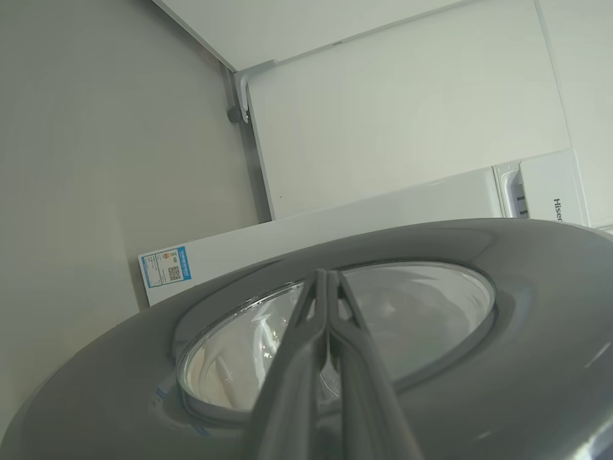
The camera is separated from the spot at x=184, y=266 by 53.4 centimeters.
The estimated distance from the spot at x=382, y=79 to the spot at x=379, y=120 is 12.5 centimeters.
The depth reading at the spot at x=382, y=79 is 94.7 centimeters.
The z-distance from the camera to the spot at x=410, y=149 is 91.9 centimeters.
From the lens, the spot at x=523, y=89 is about 83.8 centimeters away.
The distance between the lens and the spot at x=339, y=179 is 97.4 centimeters.
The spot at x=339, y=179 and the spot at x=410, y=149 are 22.8 centimeters apart.
